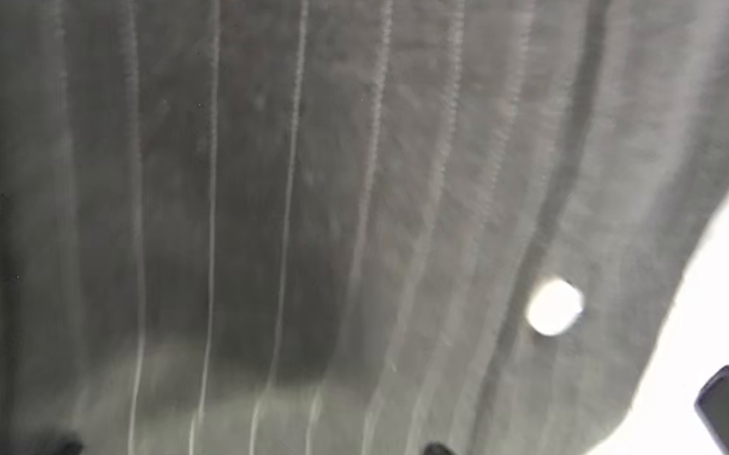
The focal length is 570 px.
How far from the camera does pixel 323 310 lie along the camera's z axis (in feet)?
0.42

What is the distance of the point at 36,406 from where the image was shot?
0.314 ft

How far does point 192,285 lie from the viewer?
0.11m

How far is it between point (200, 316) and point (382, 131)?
1.90 inches

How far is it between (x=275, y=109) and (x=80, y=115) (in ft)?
0.10

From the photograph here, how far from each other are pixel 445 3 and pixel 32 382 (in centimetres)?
9.3

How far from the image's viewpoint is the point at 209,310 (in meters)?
0.11

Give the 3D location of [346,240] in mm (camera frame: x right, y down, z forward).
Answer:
(-5, 2, 121)

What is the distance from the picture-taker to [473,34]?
104mm

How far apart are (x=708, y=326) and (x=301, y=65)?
14.66 inches

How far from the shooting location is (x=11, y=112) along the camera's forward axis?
0.07 m

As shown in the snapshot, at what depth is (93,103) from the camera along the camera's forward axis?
0.262ft

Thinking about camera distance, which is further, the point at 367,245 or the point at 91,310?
the point at 367,245

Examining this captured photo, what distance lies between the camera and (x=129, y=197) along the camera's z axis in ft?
0.30

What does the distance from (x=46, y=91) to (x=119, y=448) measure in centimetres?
6.9

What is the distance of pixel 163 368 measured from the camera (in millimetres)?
110

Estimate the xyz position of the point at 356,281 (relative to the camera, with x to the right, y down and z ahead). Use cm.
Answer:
(-0.3, 1.0, 12.9)

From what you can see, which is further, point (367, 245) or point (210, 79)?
point (367, 245)

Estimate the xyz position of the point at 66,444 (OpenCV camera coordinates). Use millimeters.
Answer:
(-55, 37, 103)

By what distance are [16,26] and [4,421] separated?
0.207ft
